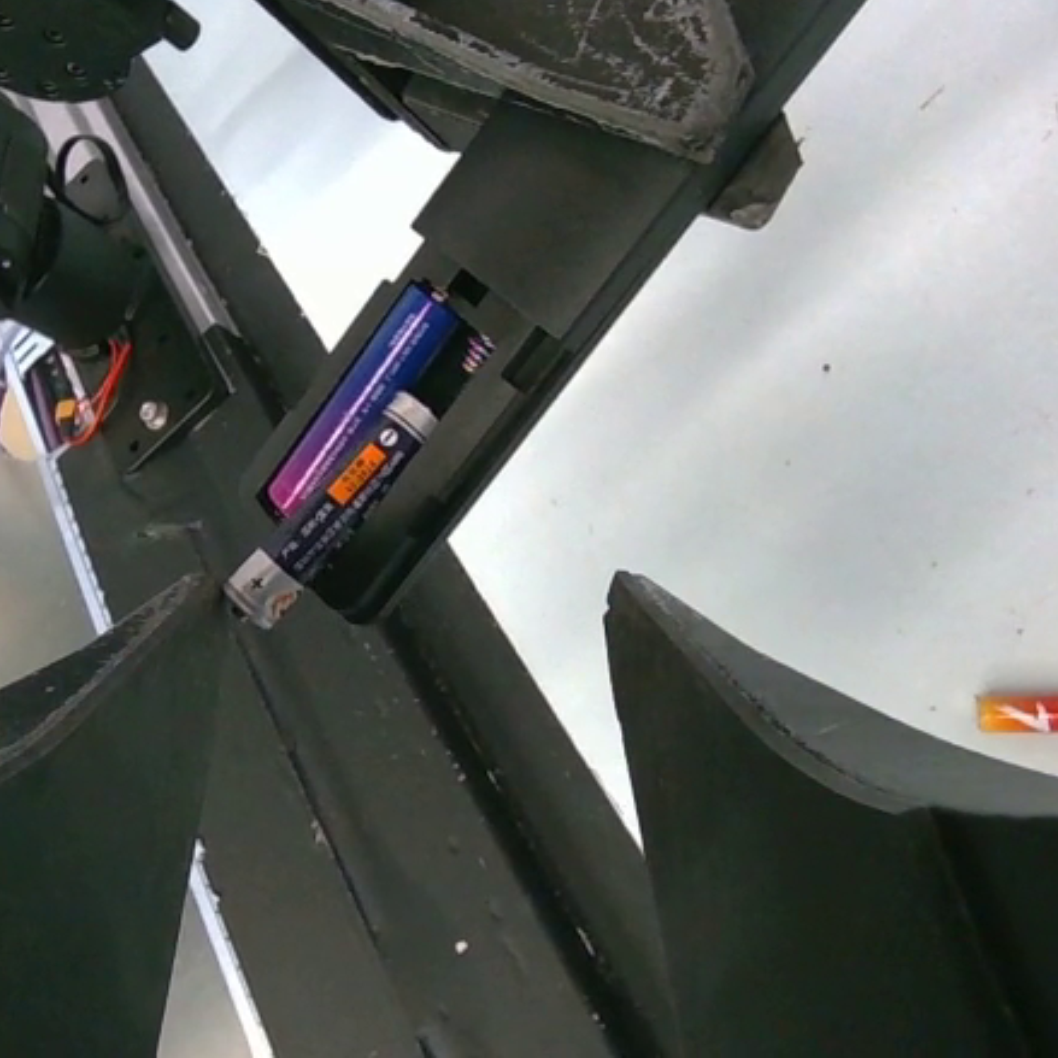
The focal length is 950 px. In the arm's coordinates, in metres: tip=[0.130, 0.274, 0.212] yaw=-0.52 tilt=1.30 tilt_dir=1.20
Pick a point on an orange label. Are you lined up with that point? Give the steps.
Orange label: at (360, 468)
Where the gripper would land, going straight down: (414, 592)
Offset right in the image ~ -0.003 m
Offset up in the image ~ 0.018 m
Image right, in the arm's axes = (cos(yaw), sin(yaw)) = (cos(-0.52), sin(-0.52)) = (0.868, -0.497)
Image up, in the arm's axes = (-sin(yaw), cos(yaw)) = (0.497, 0.868)
Move = offset right * image right + offset up * image up = -0.003 * (0.868, -0.497) + 0.018 * (0.497, 0.868) = (0.006, 0.017) m
New position = tip + move = (0.130, 0.274) + (0.006, 0.017) = (0.136, 0.291) m
Length of the move = sqrt(0.006**2 + 0.017**2) = 0.018 m
Lined up (within 0.02 m)? 0.018 < 0.02, so yes
